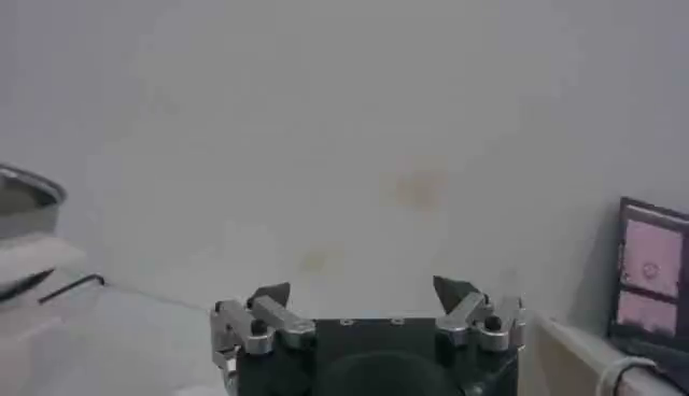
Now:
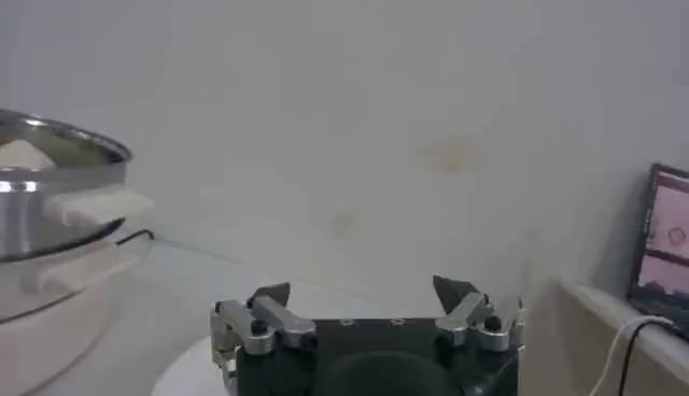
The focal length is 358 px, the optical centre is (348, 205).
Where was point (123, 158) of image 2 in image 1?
[54, 200]
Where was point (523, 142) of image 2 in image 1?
[494, 178]
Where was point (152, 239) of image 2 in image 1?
[101, 285]
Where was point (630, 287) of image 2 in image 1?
[609, 326]
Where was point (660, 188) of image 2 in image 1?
[630, 222]
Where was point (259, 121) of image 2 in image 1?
[223, 158]
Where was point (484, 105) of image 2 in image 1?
[454, 142]
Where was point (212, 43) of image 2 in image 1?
[174, 79]
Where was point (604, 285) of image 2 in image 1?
[583, 325]
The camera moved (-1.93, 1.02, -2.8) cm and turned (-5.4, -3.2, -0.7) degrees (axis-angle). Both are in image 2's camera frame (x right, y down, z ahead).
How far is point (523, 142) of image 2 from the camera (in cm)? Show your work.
In image 1: (494, 178)
Lens distortion: small
Without the rotation = (494, 178) rotated by (5.4, 3.2, 0.7) degrees = (520, 145)
Parallax in x = 520 − 523 = -3 px, too small to triangulate
Depth ≈ 60.2 cm
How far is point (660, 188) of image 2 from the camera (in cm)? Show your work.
In image 1: (630, 222)
Lens distortion: small
Without the rotation = (630, 222) rotated by (5.4, 3.2, 0.7) degrees = (664, 192)
Parallax in x = 664 − 660 = 4 px, too small to triangulate
Depth ≈ 59.7 cm
